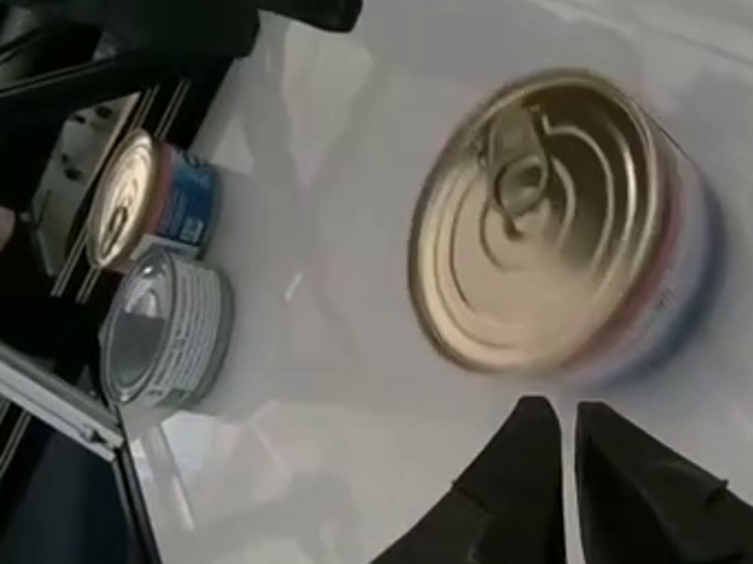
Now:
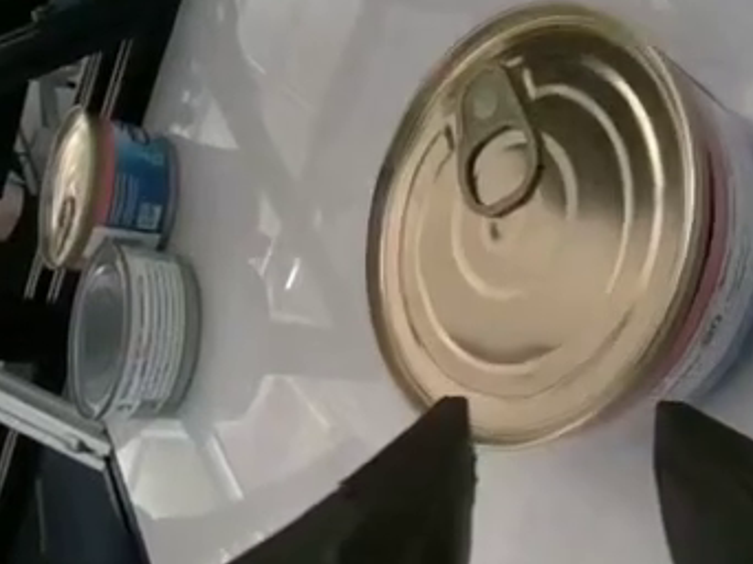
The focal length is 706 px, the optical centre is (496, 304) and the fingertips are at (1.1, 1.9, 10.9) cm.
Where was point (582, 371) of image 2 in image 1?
[563, 325]
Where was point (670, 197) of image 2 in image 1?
[640, 208]
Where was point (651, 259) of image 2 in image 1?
[622, 249]
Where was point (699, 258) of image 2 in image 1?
[655, 250]
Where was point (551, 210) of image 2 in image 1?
[554, 214]
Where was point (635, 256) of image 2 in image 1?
[611, 247]
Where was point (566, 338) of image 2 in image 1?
[554, 303]
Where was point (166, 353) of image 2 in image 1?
[199, 347]
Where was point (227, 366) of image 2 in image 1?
[250, 366]
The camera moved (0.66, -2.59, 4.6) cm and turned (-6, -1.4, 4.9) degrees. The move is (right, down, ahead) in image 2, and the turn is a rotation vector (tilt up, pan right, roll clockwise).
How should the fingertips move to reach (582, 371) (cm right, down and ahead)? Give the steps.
Match in image 1: (563, 325)
Lens distortion: small
Without the rotation = (563, 325) rotated by (6, 1.4, -4.9) degrees = (579, 244)
Parallax in y = 244 - 371 = -127 px
Pixels from centre = 244 - 304 = -60 px
Depth = (focal length · move down - pixels from centre · move ahead) / parallax = (706 · (-2.59) - (-60) · 4.6) / (-127) = (-1828.54 - (-276)) / (-127) = -1552.54 / (-127) = 12.2 cm
Right of the camera = (x - centre x) · depth / focal length = (582 - 496) · 12.2 / 706 = 1.5 cm
Down from the camera = (y - centre y) · depth / focal length = (371 - 304) · 12.2 / 706 = 1.2 cm
Offset = (right, down, depth) - fingertips = (1.5, 1.2, 12.2) - (1.1, 1.9, 10.9) = (0.4, -0.7, 1.3) cm
Between the fingers? maybe
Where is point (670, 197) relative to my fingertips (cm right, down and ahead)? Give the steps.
Match in image 1: (640, 208)
Lens distortion: small
Without the rotation = (640, 208) rotated by (6, 1.4, -4.9) degrees = (649, 118)
Parallax in y = 118 - 197 = -79 px
Pixels from centre = 118 - 304 = -186 px
Depth = (focal length · move down - pixels from centre · move ahead) / parallax = (706 · (-2.59) - (-186) · 4.6) / (-79) = (-1828.54 - (-855.6)) / (-79) = -972.94 / (-79) = 12.3 cm
Right of the camera = (x - centre x) · depth / focal length = (670 - 496) · 12.3 / 706 = 3.0 cm
Down from the camera = (y - centre y) · depth / focal length = (197 - 304) · 12.3 / 706 = -1.9 cm
Offset = (right, down, depth) - fingertips = (3.0, -1.9, 12.3) - (1.1, 1.9, 10.9) = (1.9, -3.8, 1.4) cm
Between the fingers? no
